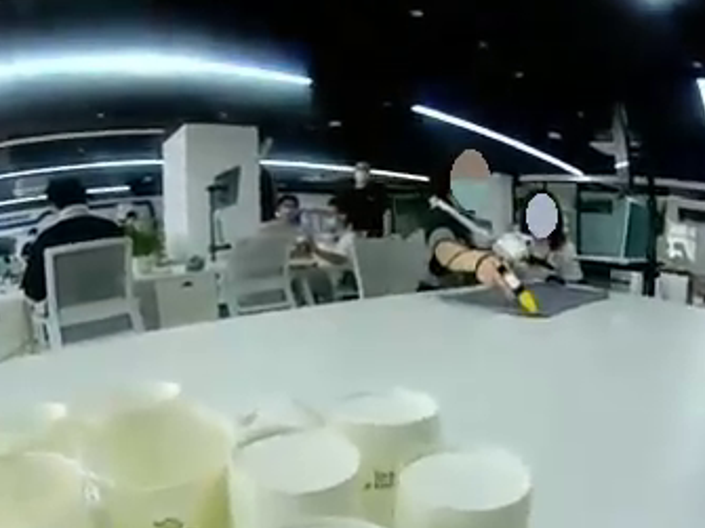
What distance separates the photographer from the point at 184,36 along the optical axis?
320.7 cm

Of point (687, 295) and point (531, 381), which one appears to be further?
point (687, 295)

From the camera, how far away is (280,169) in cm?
622.8

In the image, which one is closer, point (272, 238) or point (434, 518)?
point (434, 518)

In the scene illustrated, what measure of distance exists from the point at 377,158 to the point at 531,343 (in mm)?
5242

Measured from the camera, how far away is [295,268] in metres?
3.37

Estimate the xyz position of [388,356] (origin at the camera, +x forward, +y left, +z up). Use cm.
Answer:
(63.3, -5.2, -13.3)

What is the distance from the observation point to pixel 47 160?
475.9 cm

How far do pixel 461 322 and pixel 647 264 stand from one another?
4.234 ft

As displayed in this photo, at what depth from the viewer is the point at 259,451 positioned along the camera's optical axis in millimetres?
169

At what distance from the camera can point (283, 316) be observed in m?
1.00

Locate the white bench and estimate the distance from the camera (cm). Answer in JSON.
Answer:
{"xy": [680, 476], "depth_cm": 26.7}

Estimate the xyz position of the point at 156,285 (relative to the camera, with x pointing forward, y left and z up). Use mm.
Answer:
(2673, 1248, -92)

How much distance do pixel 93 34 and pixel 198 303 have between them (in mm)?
2430

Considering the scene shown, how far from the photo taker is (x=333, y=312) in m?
1.03

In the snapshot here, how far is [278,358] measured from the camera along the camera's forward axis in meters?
0.63

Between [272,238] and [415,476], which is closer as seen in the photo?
[415,476]

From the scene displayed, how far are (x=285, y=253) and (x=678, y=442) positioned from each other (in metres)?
2.89
